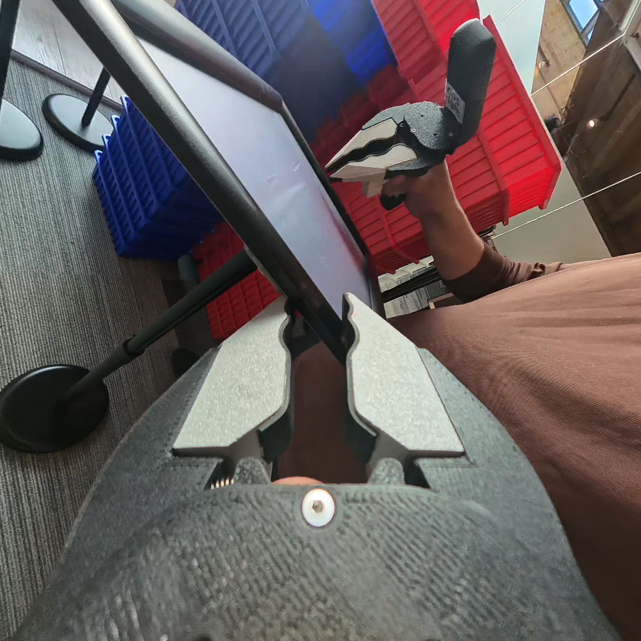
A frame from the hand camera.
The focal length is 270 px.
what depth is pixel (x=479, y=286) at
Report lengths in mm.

~497 millimeters.

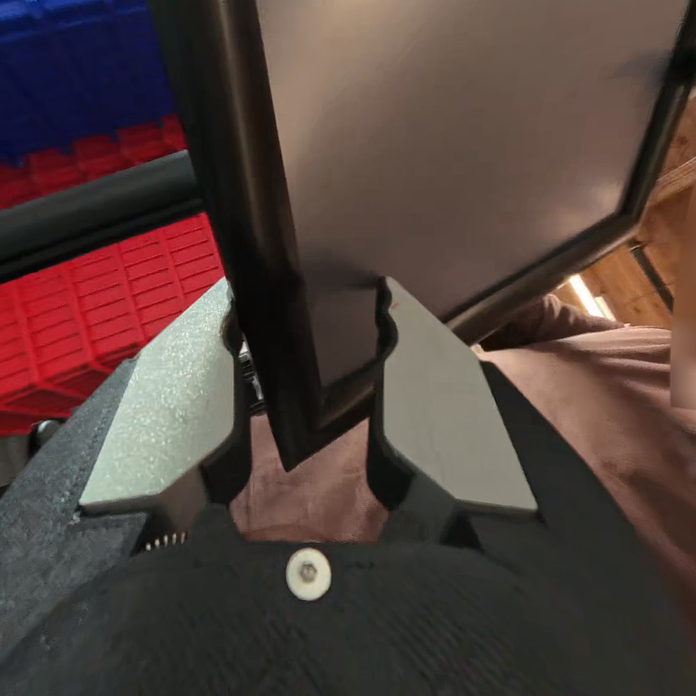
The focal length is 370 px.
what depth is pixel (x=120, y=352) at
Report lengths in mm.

~672 millimeters.

